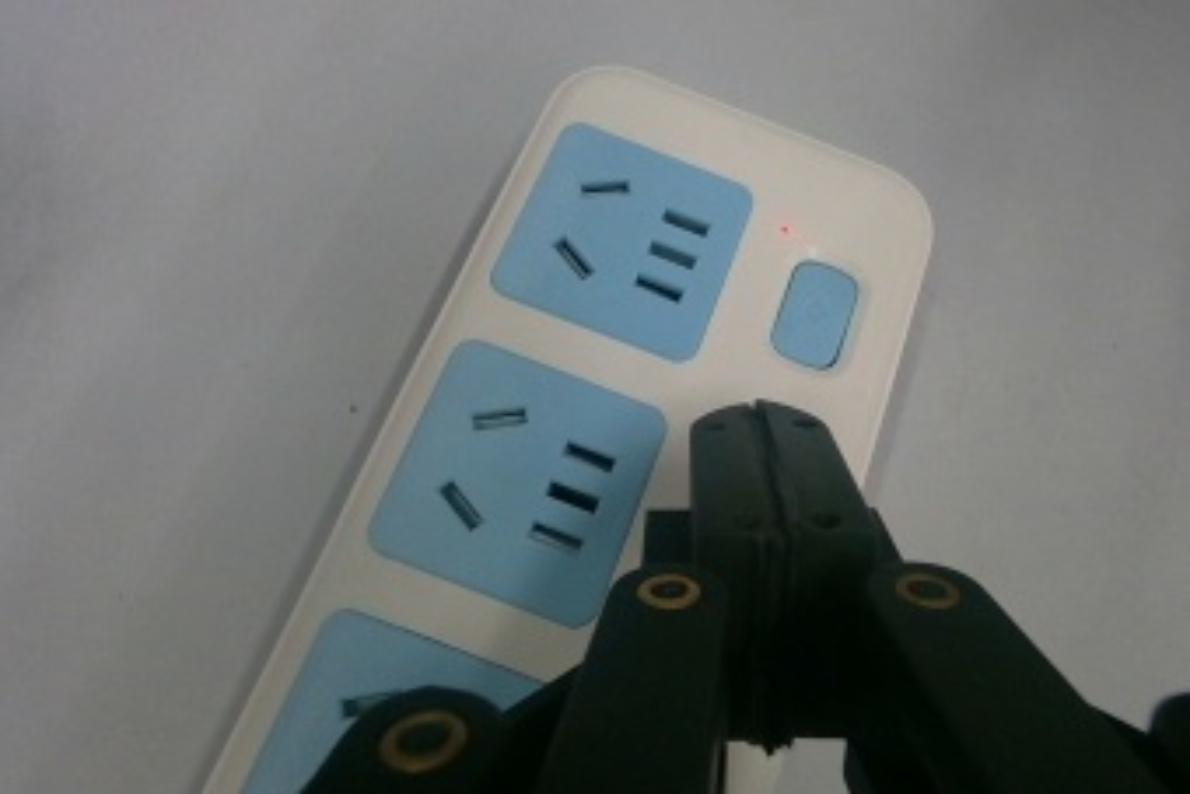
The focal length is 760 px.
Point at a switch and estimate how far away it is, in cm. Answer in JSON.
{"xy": [817, 313], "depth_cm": 12.4}
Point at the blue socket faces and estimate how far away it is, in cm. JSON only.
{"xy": [624, 243], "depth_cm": 12.4}
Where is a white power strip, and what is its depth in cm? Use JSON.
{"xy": [467, 403], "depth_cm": 11.4}
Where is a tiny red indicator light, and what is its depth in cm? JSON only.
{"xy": [813, 250], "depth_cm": 12.7}
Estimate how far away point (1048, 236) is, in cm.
16.8
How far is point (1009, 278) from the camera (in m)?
0.164
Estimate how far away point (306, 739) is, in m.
0.100
